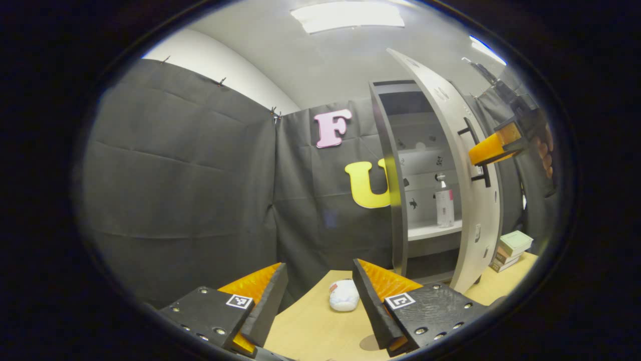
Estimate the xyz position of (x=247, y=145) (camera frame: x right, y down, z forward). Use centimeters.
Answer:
(-51.7, -30.9, 104.8)

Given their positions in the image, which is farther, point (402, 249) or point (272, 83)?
point (272, 83)

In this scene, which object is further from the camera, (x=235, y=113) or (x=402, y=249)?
(x=235, y=113)

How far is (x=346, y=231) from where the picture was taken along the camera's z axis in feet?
3.071

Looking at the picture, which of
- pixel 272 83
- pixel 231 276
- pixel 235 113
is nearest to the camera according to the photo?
pixel 231 276

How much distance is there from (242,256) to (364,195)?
842 millimetres

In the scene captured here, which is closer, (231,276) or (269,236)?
(231,276)

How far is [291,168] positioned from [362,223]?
666 millimetres

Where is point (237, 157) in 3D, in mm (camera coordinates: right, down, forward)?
(-533, -188, 947)

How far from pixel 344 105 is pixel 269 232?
1274 mm

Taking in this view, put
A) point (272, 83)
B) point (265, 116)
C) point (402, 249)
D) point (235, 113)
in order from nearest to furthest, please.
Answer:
point (402, 249) < point (235, 113) < point (265, 116) < point (272, 83)

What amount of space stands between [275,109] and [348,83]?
1633mm

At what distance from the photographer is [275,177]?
1.193 metres

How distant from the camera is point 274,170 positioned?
4.026 ft

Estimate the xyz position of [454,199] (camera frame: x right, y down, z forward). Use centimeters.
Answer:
(67.1, 9.2, 57.9)

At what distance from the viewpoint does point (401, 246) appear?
41.9 cm

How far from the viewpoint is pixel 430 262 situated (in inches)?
18.89

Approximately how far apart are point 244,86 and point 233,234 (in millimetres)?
1964

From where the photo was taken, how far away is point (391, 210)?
77.5 centimetres

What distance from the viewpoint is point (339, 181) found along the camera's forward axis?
3.378ft

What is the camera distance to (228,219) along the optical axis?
77.6 cm

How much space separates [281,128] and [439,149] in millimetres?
1237

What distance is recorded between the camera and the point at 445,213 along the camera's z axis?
39.4cm
